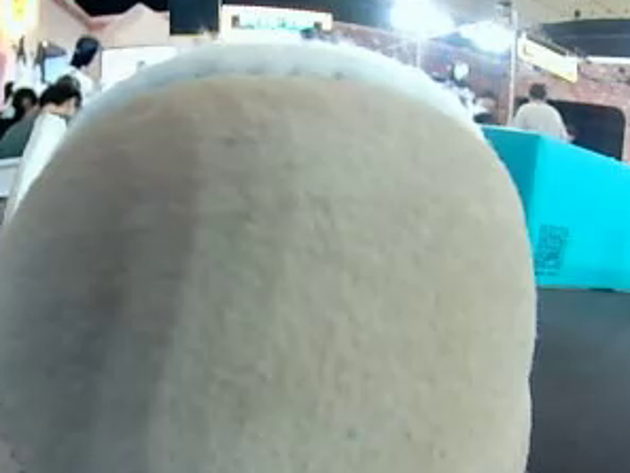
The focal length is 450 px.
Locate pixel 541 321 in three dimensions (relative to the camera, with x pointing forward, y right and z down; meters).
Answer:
(0.314, 0.179, 0.055)

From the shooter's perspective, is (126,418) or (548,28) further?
(548,28)

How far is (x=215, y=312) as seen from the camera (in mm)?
40

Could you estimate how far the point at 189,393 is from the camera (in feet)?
0.12

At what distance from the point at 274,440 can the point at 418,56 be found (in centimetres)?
551.2

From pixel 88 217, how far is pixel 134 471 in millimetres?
26

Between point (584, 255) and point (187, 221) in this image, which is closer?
point (187, 221)

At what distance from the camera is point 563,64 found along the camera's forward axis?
4.80 m

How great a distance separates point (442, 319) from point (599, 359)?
29.3 centimetres

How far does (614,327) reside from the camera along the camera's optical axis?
32.3cm

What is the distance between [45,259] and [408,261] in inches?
1.50

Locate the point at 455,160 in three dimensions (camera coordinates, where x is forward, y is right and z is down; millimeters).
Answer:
(50, 16, -9)

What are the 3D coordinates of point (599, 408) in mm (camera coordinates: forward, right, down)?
(202, 165, 82)

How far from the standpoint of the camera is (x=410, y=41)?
4975 mm

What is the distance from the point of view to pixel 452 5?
494.7 cm

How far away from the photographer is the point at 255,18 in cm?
495.5

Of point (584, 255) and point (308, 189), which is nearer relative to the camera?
point (308, 189)

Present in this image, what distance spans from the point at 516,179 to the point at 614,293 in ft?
0.60

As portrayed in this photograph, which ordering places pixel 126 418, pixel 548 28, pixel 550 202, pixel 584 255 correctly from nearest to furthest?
pixel 126 418 < pixel 550 202 < pixel 584 255 < pixel 548 28

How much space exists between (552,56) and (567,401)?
6.02m

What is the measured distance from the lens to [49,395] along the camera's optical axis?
0.124ft

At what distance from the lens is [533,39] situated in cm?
484.9

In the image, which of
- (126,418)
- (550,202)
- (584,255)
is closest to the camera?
(126,418)
